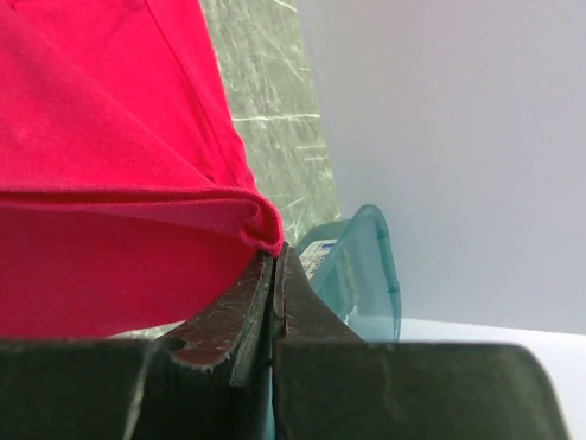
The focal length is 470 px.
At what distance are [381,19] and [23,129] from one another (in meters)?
0.48

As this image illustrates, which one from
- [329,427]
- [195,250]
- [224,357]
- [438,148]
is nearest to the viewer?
[329,427]

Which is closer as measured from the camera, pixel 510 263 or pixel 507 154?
pixel 507 154

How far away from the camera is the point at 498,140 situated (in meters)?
0.59

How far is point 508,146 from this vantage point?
58.8 cm

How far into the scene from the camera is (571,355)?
638 mm

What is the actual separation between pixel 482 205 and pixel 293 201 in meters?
0.26

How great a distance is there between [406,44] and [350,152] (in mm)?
175

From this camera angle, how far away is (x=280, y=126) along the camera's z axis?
0.59 m

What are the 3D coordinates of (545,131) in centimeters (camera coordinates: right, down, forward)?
(30.7, -10.9, 56.0)

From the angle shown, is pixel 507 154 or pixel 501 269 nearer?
pixel 507 154

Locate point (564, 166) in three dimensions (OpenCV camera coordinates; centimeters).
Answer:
(33.5, -6.6, 56.9)

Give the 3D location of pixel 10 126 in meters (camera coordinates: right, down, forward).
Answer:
(-0.144, -0.048, 0.233)

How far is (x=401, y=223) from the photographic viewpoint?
711 millimetres

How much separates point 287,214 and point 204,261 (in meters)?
0.42

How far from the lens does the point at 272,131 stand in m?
0.57

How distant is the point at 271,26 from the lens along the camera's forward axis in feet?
1.87

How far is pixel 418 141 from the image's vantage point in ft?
2.10

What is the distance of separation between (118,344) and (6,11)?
12.22 inches

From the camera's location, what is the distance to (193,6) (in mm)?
424

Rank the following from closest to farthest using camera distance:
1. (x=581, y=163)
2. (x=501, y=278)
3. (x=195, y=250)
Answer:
(x=195, y=250) < (x=581, y=163) < (x=501, y=278)

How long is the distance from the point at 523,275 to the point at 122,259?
610mm

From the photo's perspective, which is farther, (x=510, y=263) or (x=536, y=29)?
(x=510, y=263)
